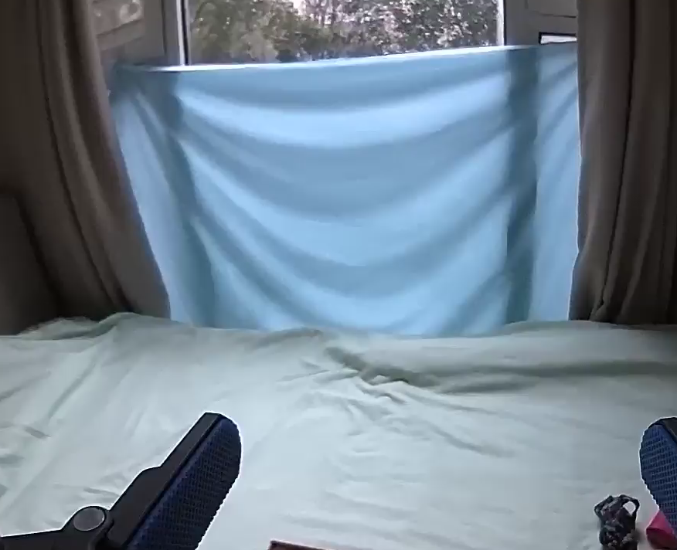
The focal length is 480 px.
### Estimate depth: pixel (634, 142).
Its depth is about 730 millimeters.

### How far does the camera sit from pixel (123, 51)?
The depth is 1153 millimeters.

### What is the depth value of pixel (152, 344)?
1137 millimeters, roughly.

### Depth reading at pixel (518, 100)?
Maybe 977 millimeters.

### Camera-wise, pixel (631, 136) or pixel (569, 167), which is closer?
Pixel (631, 136).

